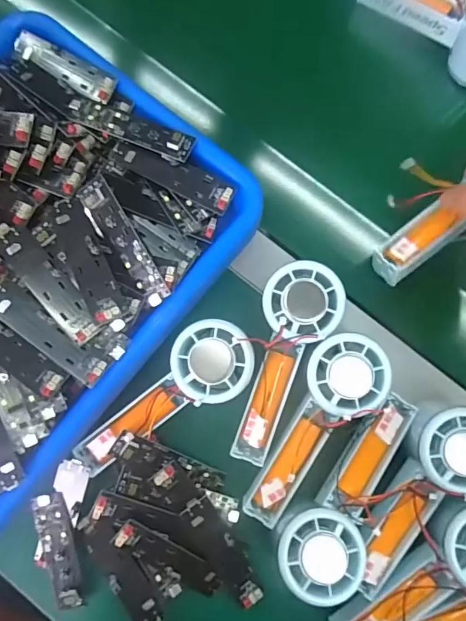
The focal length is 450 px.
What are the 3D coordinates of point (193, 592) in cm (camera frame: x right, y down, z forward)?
(-3.0, 21.4, 34.0)

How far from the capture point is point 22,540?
1.110 feet

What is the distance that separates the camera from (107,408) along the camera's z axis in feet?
1.067

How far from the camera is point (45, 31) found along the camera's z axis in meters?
0.343

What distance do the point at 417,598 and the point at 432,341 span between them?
11.15 inches

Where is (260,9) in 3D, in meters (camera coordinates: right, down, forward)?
(0.060, -0.645, 0.959)

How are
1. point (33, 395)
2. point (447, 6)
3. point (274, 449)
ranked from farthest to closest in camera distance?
point (447, 6), point (274, 449), point (33, 395)

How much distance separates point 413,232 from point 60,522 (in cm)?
34.9

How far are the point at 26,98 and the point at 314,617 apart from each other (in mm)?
438

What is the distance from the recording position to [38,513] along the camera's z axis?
0.327 m

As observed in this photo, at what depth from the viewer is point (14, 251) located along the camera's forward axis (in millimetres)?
300

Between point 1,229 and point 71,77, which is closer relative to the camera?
point 1,229

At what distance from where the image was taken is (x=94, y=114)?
32.4 centimetres

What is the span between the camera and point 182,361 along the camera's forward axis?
1.024 feet

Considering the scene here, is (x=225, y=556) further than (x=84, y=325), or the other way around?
(x=225, y=556)

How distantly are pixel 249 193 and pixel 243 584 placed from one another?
293 mm

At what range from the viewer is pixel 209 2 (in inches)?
37.38

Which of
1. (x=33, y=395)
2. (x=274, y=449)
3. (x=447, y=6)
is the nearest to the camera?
(x=33, y=395)

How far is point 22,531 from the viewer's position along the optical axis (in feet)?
1.101

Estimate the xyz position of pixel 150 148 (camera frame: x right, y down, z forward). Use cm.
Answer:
(-5.9, -11.7, 32.1)

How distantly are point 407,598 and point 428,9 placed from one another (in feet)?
1.547

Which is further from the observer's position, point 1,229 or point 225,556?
point 225,556

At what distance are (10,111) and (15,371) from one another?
0.619 feet
